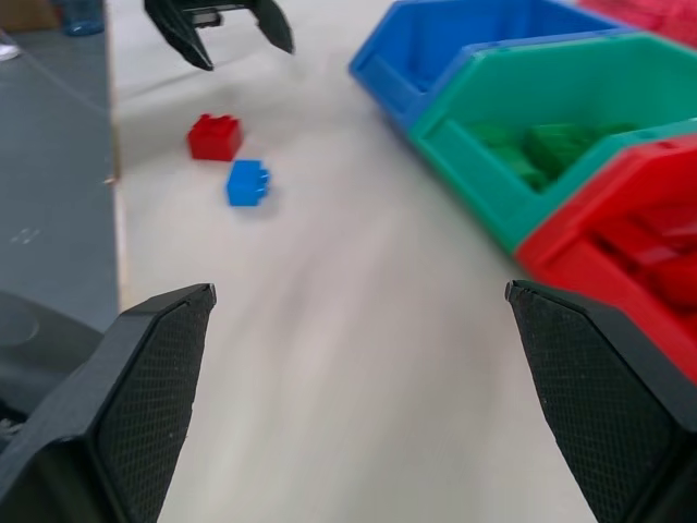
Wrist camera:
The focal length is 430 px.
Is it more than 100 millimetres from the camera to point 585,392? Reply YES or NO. NO
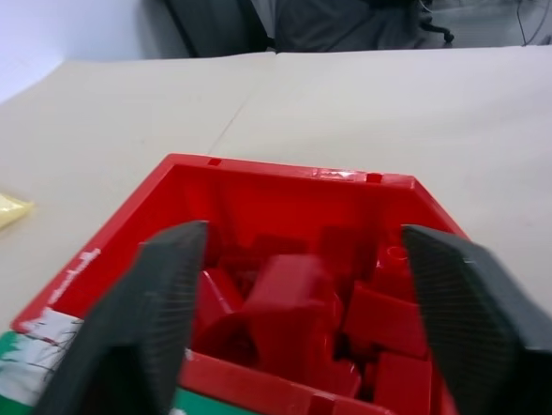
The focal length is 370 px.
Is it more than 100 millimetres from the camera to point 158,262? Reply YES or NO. NO
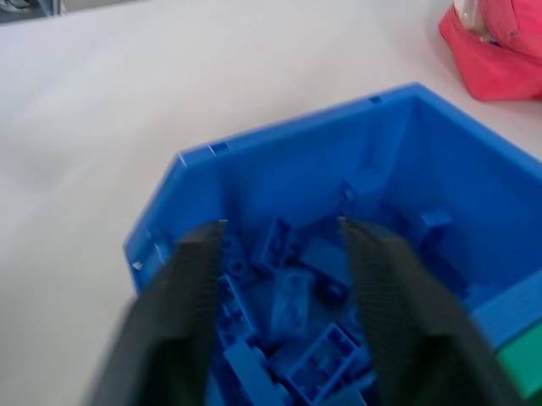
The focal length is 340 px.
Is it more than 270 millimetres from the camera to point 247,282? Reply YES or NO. NO
